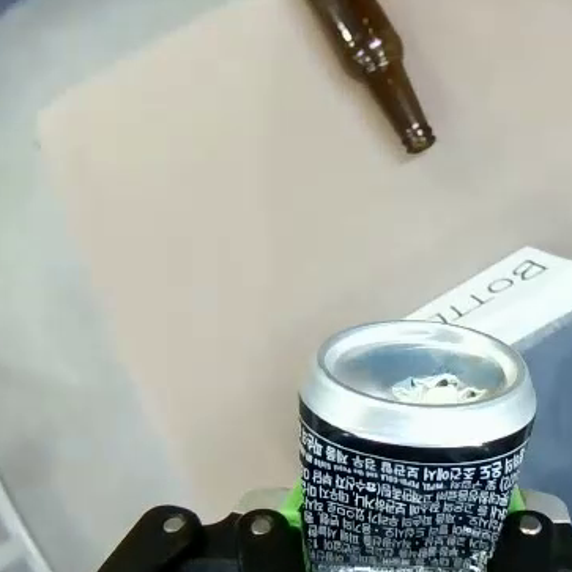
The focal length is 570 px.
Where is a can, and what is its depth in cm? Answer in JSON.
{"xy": [416, 410], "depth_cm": 9.7}
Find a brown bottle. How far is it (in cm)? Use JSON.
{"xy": [366, 43], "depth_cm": 41.4}
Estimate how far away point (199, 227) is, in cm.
45.9
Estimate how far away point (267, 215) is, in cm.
45.9
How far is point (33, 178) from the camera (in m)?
1.365
